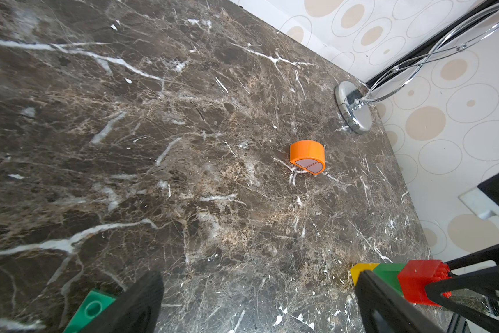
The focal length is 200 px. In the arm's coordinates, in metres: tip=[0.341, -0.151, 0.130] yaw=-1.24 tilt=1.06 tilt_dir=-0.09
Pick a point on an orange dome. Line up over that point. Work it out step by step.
Orange dome: pixel (307, 155)
Spot straight below the gripper: (183, 277)
Offset right in the image ≈ 0.157 m
Offset up in the image ≈ 0.160 m
Image right, in the arm's axes = (cos(yaw), sin(yaw)) = (cos(-1.24), sin(-1.24)) = (0.325, -0.946)
Image up, in the arm's axes = (-sin(yaw), cos(yaw)) = (0.946, 0.325)
Move = offset right · image right + offset up · image up = 0.157 · (0.325, -0.946) + 0.160 · (0.946, 0.325) = (0.202, -0.097) m
Target = tip + move = (0.341, -0.151) + (0.202, -0.097) = (0.543, -0.248) m
Distance to move = √(0.202² + (-0.097)²) = 0.224 m
Already lined up (within 0.02 m)? 0.224 ≥ 0.02, so no
